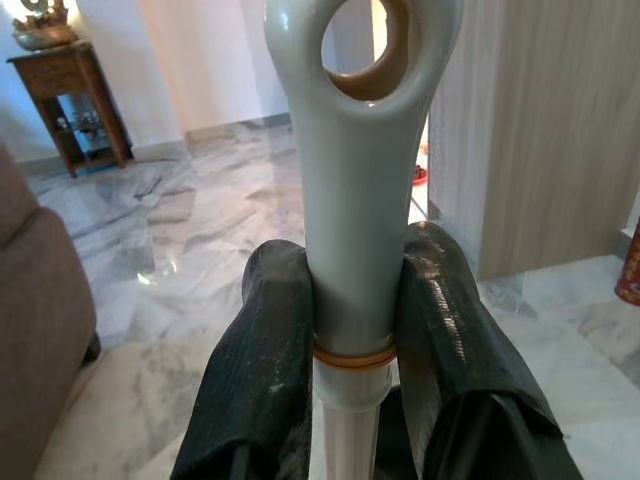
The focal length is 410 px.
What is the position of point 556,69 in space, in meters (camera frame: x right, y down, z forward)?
(0.527, -0.380, 0.910)

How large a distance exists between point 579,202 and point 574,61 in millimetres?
379

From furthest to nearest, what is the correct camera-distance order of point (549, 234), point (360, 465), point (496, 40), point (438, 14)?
point (549, 234) > point (496, 40) > point (360, 465) > point (438, 14)

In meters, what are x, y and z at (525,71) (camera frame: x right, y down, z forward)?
(0.454, -0.373, 0.904)

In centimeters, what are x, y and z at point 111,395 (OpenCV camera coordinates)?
(-53.8, 40.1, 103.1)

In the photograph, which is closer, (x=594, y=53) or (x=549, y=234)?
(x=594, y=53)

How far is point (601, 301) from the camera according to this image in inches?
42.06

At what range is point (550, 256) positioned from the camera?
1185mm

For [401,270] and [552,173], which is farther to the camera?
[552,173]

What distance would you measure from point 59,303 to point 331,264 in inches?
44.21

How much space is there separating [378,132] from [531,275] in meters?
1.288

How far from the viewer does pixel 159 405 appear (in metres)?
0.985

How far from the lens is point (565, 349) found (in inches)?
38.12

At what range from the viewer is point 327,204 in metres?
0.072

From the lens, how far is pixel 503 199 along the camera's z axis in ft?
3.485

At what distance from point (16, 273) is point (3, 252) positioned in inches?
2.01

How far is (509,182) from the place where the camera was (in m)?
1.038

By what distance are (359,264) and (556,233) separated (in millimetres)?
1250

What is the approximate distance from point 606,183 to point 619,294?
295mm

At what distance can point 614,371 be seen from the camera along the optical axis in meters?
0.907

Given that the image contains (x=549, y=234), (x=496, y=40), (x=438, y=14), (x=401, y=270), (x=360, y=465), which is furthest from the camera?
(x=549, y=234)

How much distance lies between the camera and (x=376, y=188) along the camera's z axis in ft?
0.227

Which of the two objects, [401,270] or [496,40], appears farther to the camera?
[496,40]
